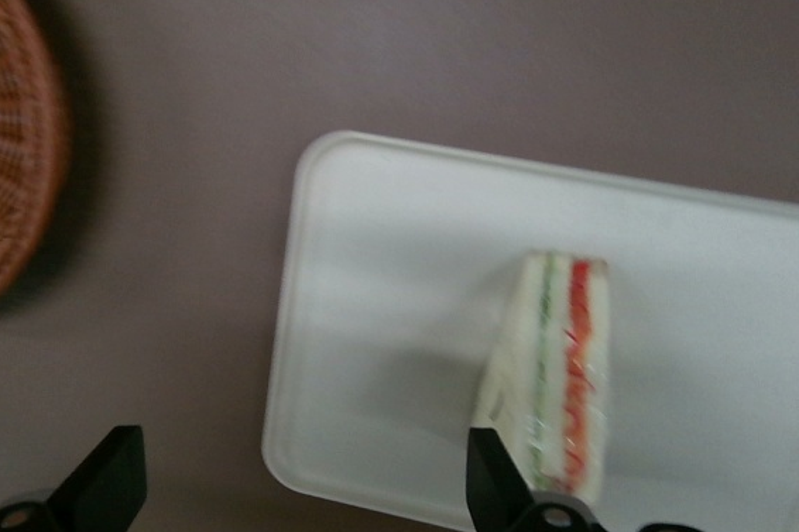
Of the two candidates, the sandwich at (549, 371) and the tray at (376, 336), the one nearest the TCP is the sandwich.
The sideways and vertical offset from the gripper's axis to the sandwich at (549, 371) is 12.2 cm to the right and 3.2 cm down.
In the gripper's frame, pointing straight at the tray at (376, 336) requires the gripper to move down.
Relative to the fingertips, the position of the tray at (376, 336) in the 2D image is higher.
